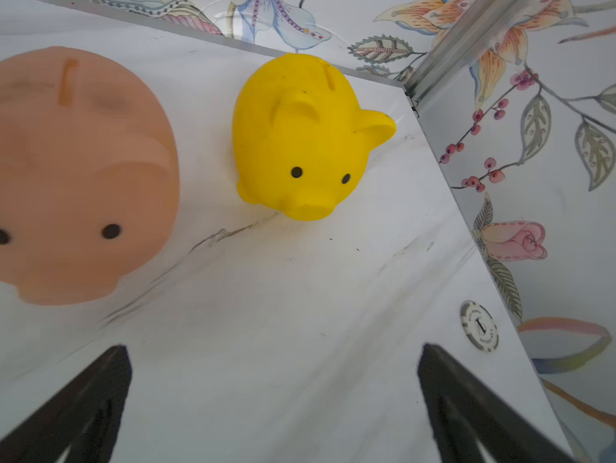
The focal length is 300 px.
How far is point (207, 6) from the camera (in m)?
0.357
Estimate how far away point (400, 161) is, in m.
0.358
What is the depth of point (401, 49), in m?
0.451
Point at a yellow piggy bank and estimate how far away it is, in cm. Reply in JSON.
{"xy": [304, 134], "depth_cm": 18.2}
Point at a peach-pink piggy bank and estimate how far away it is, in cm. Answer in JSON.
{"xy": [52, 160], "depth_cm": 10.9}
